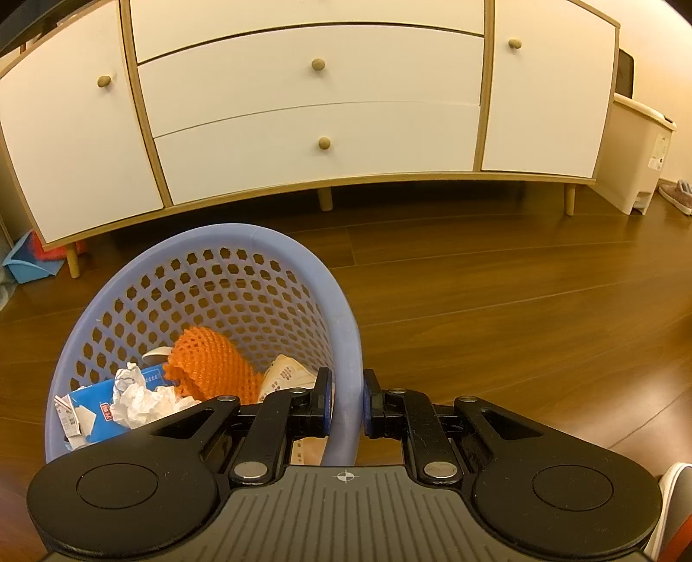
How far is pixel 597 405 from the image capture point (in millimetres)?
336

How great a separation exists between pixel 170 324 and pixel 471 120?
58.3 cm

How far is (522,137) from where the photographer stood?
53.2 centimetres

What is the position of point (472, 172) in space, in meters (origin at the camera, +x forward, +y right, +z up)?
(0.582, 0.255, 0.258)

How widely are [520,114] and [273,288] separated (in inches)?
24.07

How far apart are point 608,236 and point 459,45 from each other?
626mm

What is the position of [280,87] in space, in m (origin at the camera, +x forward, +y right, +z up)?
(0.428, -0.105, 0.340)

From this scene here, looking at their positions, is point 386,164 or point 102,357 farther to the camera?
point 386,164

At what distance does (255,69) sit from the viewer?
1.308ft

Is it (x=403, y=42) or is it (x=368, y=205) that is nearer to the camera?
(x=403, y=42)

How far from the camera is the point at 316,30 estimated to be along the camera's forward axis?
36.8 centimetres

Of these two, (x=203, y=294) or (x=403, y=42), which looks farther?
(x=403, y=42)

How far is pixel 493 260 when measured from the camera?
56.9cm

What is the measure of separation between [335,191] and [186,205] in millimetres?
380

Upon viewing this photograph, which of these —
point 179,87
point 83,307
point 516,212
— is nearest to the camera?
point 179,87

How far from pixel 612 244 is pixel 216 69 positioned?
94.8cm

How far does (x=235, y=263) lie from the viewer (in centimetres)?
19.1

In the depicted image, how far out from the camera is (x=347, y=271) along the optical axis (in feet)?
1.845

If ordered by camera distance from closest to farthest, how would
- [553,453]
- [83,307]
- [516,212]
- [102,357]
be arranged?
1. [553,453]
2. [102,357]
3. [83,307]
4. [516,212]

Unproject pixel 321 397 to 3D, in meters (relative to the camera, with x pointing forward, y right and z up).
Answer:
(0.097, -0.008, -0.030)

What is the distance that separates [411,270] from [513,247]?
0.243 m

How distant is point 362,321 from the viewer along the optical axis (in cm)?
47.7

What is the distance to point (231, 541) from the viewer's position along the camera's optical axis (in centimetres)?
3.9
